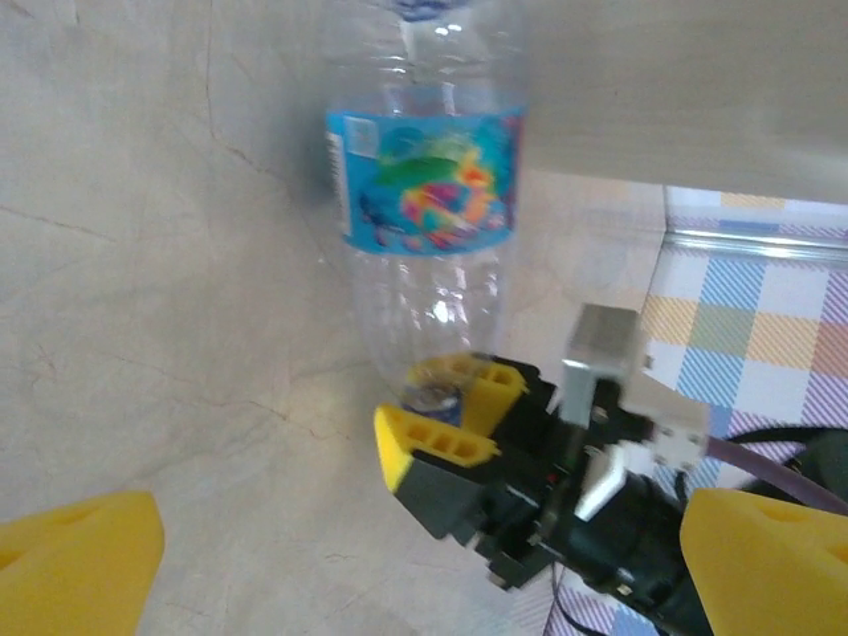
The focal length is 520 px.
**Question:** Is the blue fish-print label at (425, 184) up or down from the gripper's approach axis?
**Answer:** up

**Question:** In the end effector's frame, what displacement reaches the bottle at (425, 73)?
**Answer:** 0.3 cm to the right, 7.0 cm up, 11.4 cm forward

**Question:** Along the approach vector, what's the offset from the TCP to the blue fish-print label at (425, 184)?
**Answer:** 9.9 cm

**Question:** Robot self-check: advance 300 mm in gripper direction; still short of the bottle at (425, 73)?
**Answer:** no

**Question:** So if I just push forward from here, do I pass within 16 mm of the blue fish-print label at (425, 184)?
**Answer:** no

